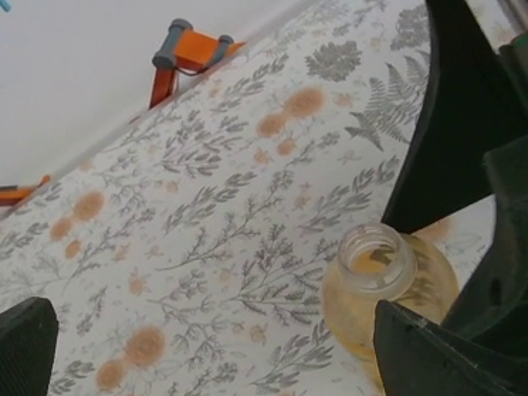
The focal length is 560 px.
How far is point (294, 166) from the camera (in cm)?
53.7
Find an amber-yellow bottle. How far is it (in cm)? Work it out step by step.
Pixel: (378, 266)
Edge pixels: (338, 341), (424, 241)
Size in pixels = sqrt((424 - 338)^2 + (341 - 241)^2) = 132 px
True size ≈ 6.1 cm
Depth = focal length * true size / size in pixels = 560 * 6.1 / 132 = 25.9 cm
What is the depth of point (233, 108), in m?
0.615
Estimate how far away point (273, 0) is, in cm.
67.8
